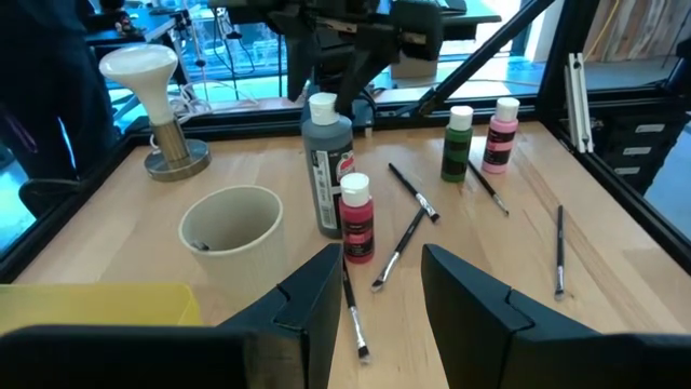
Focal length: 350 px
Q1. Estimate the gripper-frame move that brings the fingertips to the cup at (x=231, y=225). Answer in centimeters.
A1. 12.0 cm to the left, 7.9 cm down, 19.9 cm forward

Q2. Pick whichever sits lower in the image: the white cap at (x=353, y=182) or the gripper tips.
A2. the gripper tips

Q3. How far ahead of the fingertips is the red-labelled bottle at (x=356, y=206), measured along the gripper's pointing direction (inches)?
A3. approximately 8.3 in

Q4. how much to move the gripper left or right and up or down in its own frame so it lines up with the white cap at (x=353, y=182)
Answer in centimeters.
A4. 0.7 cm to the left, 4.2 cm down

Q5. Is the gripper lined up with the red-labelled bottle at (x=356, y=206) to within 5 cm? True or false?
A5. false

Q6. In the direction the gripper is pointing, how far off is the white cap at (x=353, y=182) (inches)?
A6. approximately 8.5 in

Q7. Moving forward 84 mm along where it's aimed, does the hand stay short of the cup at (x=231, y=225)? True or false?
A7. true

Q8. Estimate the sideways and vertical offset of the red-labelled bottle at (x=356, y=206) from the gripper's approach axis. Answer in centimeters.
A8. 0.3 cm to the left, 6.5 cm down

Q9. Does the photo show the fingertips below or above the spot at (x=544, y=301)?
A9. above

